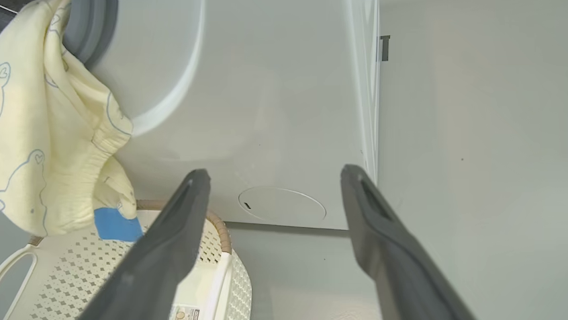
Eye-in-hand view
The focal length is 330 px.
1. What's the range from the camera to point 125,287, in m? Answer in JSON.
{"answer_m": 0.068}
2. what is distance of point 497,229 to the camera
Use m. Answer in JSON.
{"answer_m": 0.402}
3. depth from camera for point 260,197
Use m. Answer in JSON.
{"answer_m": 0.393}
